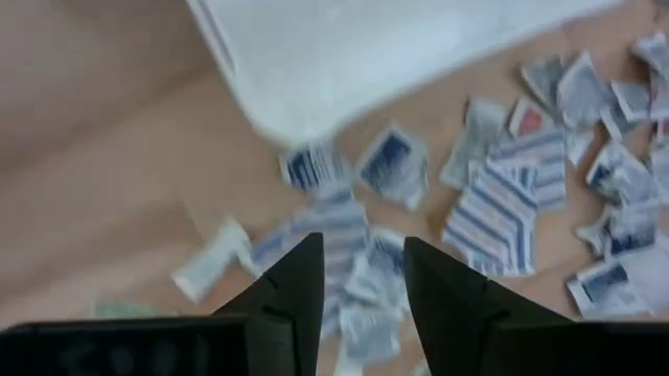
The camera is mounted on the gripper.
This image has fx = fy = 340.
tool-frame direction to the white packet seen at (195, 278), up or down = down
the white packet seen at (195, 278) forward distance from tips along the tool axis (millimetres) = 91
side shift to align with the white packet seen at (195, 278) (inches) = left by 4.0
